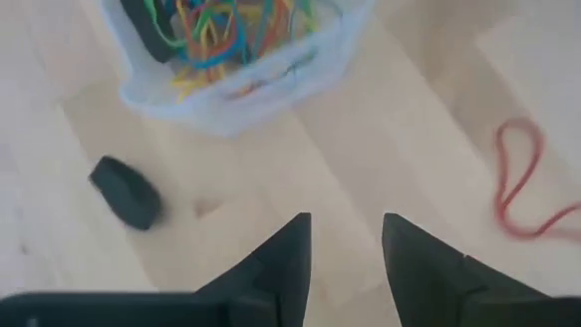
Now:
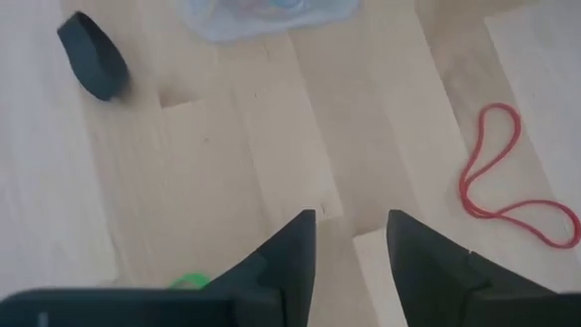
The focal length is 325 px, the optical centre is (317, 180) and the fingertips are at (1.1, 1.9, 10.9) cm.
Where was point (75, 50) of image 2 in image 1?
[109, 191]
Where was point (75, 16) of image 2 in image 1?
[101, 162]
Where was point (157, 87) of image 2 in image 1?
[191, 203]
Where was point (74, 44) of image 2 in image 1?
[107, 189]
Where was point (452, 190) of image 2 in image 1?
[492, 218]
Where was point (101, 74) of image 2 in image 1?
[136, 205]
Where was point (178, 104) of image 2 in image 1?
[213, 210]
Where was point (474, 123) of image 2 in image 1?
[494, 147]
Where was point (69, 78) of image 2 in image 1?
[108, 215]
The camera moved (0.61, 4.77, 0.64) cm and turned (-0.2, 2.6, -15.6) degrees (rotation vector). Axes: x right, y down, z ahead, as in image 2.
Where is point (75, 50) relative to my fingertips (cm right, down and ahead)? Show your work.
Match in image 1: (109, 191)
Lens distortion: small
Corrected for the turn = (109, 191) rotated by (0.2, -2.6, 15.6) degrees = (93, 130)
Disparity in y = 130 − 50 = 80 px
Pixels from centre = 130 − 180 = -50 px
Depth = (focal length × move down − pixels from centre × move ahead) / disparity = (325 × 4.77 − (-50) × 0.64) / 80 = (1550.25 − (-32)) / 80 = 1582.25 / 80 = 19.8 cm
Right of the camera ≈ -15.0 cm
Down from the camera ≈ -8.0 cm
Offset = (right, down, depth) − fingertips = (-15.0, -8.0, 19.8) − (1.1, 1.9, 10.9) = (-16.1, -9.9, 8.9) cm
Would the fingertips close on that exact spot? no
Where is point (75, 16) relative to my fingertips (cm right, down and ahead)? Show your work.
Match in image 1: (101, 162)
Lens distortion: small
Corrected for the turn = (101, 162) rotated by (0.2, -2.6, 15.6) degrees = (93, 99)
Disparity in y = 99 − 16 = 83 px
Pixels from centre = 99 − 180 = -81 px
Depth = (focal length × move down − pixels from centre × move ahead) / disparity = (325 × 4.77 − (-81) × 0.64) / 83 = (1550.25 − (-51.84)) / 83 = 1602.09 / 83 = 19.3 cm
Right of the camera ≈ -14.6 cm
Down from the camera ≈ -9.9 cm
Offset = (right, down, depth) − fingertips = (-14.6, -9.9, 19.3) − (1.1, 1.9, 10.9) = (-15.7, -11.8, 8.4) cm
Would the fingertips close on that exact spot? no
